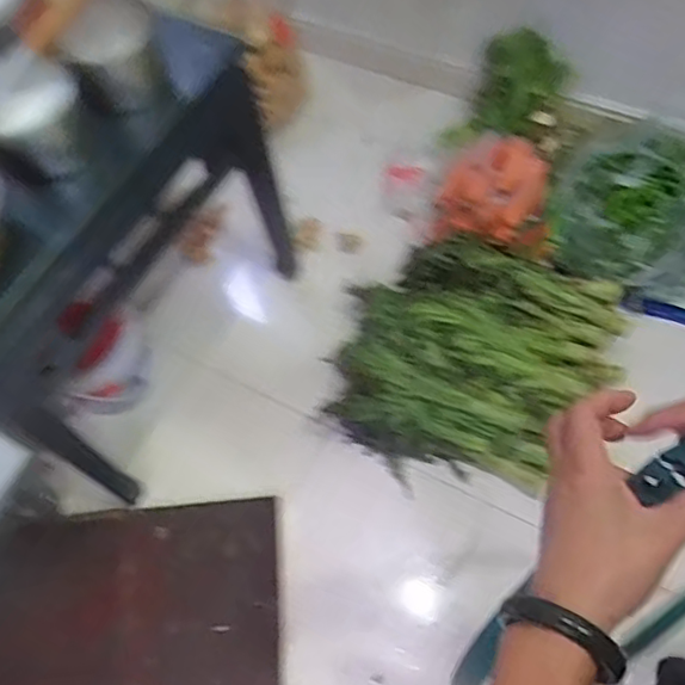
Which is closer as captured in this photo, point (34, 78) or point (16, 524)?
point (34, 78)

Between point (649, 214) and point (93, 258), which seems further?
point (649, 214)

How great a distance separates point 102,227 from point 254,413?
1.893 ft

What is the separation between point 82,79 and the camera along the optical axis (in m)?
1.070

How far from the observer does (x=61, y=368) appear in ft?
3.855

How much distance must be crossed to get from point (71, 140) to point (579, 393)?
1064mm

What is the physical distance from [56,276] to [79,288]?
4.5cm

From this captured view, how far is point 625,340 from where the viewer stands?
1497mm

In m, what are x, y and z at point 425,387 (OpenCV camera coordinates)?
(0.176, 0.095, 1.449)

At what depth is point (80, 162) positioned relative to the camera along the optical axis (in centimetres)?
108.8

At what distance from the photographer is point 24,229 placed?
1.056m

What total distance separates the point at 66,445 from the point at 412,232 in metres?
1.038

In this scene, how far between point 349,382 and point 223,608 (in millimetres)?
534

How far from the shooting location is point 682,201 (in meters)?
1.533

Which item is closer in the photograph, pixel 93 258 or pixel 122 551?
pixel 93 258

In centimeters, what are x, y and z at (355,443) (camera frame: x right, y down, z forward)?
(2.8, 22.3, 150.9)

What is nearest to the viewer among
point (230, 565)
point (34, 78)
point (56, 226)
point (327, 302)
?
point (34, 78)

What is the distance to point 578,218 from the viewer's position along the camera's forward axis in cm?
154.1

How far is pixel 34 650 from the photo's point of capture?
1.353 m

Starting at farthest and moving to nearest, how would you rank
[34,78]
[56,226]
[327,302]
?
[327,302]
[56,226]
[34,78]

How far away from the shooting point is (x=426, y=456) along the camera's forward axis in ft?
4.882

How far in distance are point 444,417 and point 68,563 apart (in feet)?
2.789

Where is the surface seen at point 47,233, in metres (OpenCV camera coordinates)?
(-0.472, -0.175, 1.091)
